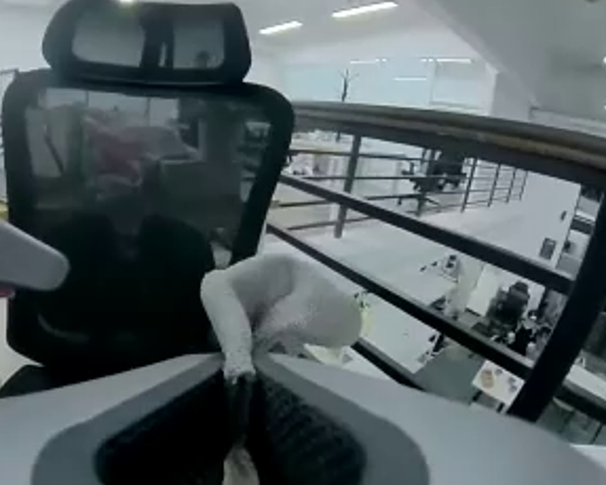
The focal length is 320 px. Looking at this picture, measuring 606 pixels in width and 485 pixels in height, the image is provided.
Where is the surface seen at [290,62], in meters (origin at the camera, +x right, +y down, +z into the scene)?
(-0.144, -3.256, 5.236)

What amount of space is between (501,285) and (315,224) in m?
4.377

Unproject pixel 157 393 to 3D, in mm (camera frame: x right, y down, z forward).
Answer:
(-36, 40, 74)

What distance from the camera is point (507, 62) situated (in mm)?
3585

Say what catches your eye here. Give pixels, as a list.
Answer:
- cloth (277, 306)

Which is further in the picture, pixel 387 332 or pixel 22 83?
pixel 387 332

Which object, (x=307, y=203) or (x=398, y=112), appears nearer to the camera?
(x=398, y=112)

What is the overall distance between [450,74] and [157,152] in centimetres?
529.0

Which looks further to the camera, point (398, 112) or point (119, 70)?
point (398, 112)

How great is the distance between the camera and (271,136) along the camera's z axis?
52.4 centimetres

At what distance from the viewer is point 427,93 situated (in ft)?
15.116

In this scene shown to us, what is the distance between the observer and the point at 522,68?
12.635 feet

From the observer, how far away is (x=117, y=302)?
497 mm

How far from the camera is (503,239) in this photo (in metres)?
4.338

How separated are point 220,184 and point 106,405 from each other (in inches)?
19.01

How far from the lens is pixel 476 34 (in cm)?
286.9

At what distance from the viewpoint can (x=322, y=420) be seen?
0.251ft

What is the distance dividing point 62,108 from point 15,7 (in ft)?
17.030
